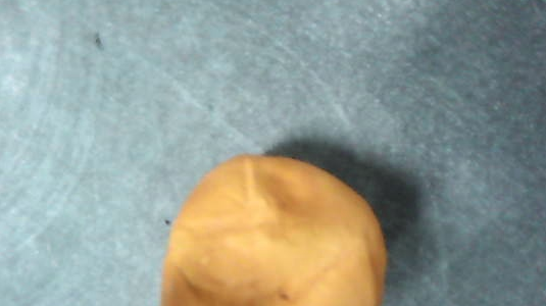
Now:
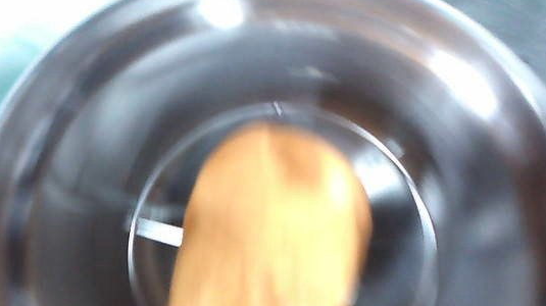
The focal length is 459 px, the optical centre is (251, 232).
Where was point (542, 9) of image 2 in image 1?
out of view
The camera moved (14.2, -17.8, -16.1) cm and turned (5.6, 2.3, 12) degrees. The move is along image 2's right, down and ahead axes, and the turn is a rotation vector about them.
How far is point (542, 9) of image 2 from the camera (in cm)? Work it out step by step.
In image 1: out of view, so can't triangulate
Estimated depth ≈ 22.6 cm
